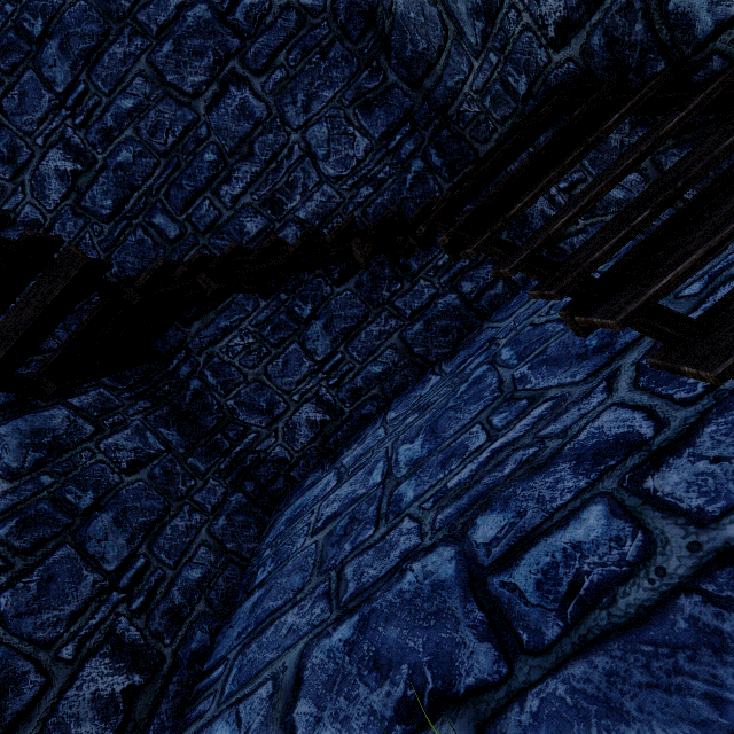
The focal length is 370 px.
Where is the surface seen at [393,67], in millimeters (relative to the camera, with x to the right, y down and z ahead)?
(359, -3990, 4883)

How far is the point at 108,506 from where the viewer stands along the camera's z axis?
3.93m

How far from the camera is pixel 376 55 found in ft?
16.0

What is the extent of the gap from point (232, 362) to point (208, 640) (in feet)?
11.6

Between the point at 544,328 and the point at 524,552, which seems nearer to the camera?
the point at 524,552

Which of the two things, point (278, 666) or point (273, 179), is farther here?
point (273, 179)

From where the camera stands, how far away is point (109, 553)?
3.60 metres

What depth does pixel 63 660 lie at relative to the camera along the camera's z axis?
2795mm

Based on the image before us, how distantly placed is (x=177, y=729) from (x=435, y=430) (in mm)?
3357

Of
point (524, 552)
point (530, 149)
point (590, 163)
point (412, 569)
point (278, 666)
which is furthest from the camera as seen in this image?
point (530, 149)

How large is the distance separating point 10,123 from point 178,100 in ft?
7.83

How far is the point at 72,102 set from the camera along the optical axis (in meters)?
5.06

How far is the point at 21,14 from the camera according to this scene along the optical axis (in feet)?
15.9

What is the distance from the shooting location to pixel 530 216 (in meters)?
5.12

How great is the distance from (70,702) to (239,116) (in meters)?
6.39

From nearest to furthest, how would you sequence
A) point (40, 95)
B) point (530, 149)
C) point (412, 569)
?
point (412, 569)
point (530, 149)
point (40, 95)

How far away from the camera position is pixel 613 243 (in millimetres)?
1897

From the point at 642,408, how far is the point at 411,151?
459 centimetres

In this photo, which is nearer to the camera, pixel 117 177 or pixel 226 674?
pixel 226 674

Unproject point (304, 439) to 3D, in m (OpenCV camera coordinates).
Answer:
(-1.03, 1.20, 6.03)

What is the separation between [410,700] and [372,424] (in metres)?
4.04

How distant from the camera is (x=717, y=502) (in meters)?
1.44

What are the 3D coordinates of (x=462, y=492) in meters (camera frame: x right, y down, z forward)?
(0.70, 0.92, 2.68)
